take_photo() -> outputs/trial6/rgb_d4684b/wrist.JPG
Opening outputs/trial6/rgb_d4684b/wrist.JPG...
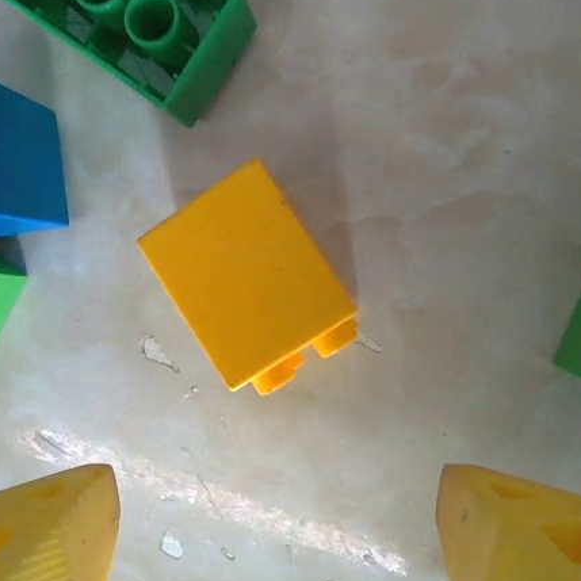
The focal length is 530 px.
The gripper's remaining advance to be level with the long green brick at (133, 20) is 0.069 meters.
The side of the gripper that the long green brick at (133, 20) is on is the left.
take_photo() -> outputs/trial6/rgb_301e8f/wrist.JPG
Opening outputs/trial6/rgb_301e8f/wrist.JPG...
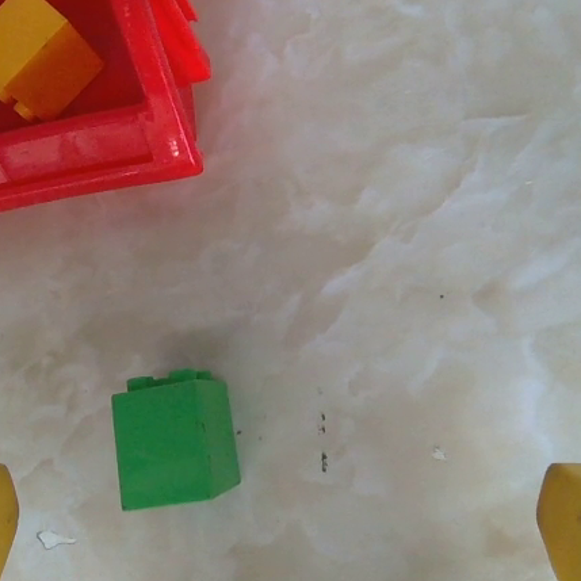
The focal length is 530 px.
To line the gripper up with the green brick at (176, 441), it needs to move 0.032 meters to the left.
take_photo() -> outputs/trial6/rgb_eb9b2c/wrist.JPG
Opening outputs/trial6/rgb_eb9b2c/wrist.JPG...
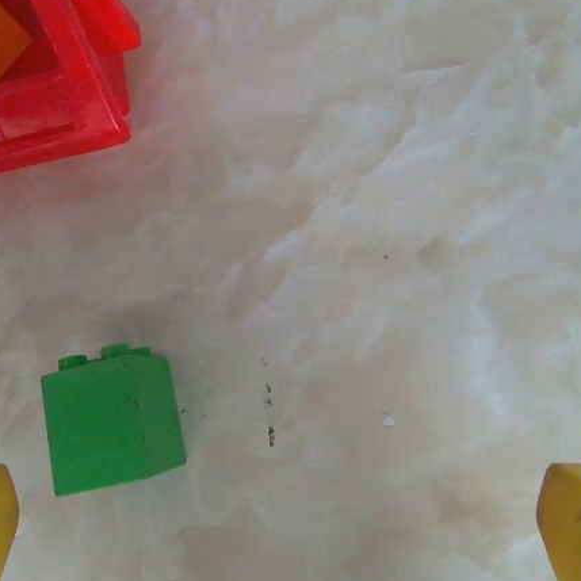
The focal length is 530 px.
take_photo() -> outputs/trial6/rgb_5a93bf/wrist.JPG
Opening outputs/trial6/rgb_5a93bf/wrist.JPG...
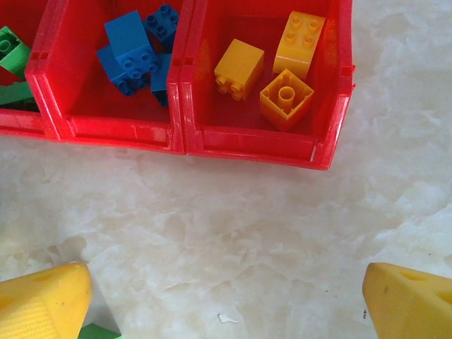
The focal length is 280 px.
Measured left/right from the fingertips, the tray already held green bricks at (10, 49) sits 0.216 meters to the left.
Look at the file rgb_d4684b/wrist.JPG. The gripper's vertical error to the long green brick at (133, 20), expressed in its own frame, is 0.075 meters up.
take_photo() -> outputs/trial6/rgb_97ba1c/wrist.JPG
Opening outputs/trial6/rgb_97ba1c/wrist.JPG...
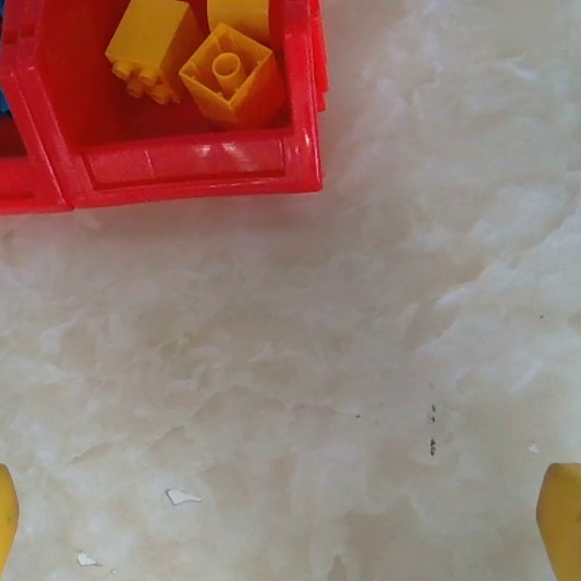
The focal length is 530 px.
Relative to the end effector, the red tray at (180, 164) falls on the left.
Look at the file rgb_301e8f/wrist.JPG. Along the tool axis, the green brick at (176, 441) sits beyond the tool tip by 0.066 meters.
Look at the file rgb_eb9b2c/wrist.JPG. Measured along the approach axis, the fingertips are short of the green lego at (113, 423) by 0.060 meters.
